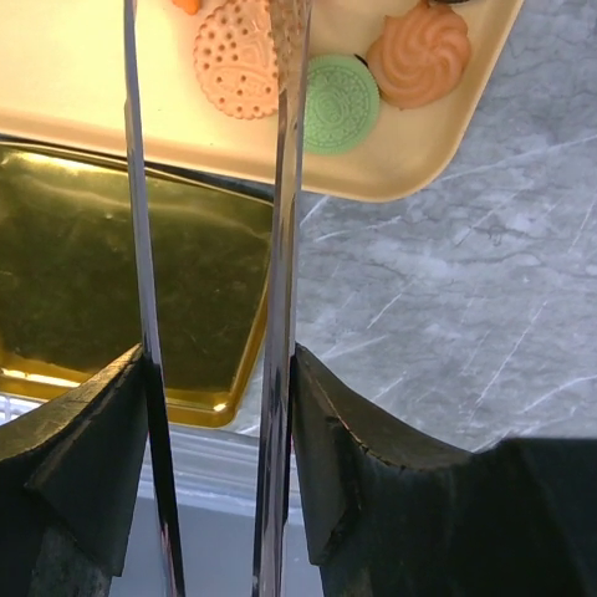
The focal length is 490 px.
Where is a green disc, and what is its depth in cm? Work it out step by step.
Pixel: (342, 100)
Endpoints: (341, 55), (341, 152)
Span in pixels = 152 - 55 = 97 px
True span: about 4.1 cm
Distance = focal length * true span / span in pixels = 490 * 4.1 / 97 = 20.7 cm
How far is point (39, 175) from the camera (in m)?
0.248
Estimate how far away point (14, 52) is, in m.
0.215
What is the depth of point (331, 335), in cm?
30.5
